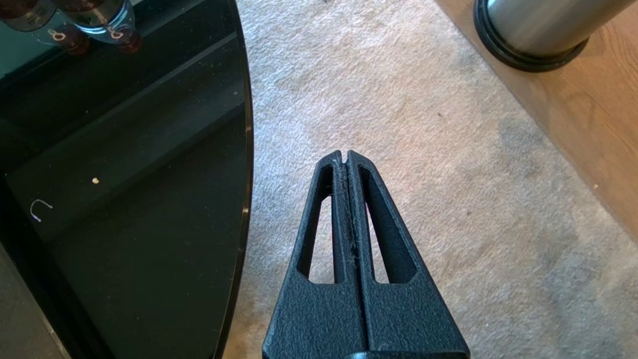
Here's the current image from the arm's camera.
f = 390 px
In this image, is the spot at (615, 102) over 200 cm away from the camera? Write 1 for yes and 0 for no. 0
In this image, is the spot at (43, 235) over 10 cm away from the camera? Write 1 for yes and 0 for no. 1
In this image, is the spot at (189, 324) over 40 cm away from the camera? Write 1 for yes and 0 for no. 0
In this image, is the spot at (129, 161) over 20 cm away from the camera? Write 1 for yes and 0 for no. 1
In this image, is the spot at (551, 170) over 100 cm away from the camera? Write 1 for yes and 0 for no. 0
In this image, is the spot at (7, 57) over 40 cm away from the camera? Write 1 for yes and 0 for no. 0
